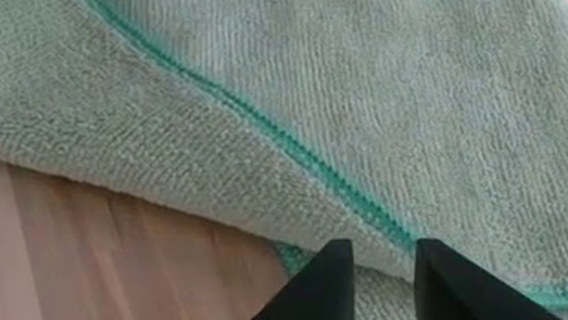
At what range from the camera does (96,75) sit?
6.91 inches

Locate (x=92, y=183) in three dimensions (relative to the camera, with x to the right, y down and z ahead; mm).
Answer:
(-55, 7, 179)

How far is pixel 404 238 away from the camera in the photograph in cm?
15.9

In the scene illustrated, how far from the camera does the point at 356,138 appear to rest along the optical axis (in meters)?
0.188

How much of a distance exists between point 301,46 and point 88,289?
101 millimetres

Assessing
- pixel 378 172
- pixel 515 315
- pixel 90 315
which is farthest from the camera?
pixel 378 172

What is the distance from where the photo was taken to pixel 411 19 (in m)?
0.206

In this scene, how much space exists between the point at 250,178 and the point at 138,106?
3.8cm

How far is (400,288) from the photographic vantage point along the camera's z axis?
0.551 ft

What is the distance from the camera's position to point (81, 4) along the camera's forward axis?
0.607ft

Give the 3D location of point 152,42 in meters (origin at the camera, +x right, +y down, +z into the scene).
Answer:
(-0.038, -0.035, 0.181)

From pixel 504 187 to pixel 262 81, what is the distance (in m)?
0.084

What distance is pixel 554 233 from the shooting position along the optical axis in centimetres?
17.0

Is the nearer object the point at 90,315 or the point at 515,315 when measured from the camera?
the point at 515,315

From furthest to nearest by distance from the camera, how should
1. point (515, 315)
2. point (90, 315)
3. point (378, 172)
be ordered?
point (378, 172)
point (90, 315)
point (515, 315)

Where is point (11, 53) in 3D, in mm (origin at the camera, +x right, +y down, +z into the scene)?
(-78, -31, 177)

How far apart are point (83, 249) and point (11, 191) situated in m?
0.028

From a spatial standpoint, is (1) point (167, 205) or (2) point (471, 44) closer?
(1) point (167, 205)

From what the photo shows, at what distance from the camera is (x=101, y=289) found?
0.164m

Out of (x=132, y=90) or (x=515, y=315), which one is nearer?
(x=515, y=315)

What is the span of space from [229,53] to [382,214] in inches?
3.01

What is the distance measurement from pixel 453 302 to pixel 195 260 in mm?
103

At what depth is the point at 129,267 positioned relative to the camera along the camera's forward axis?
0.551ft
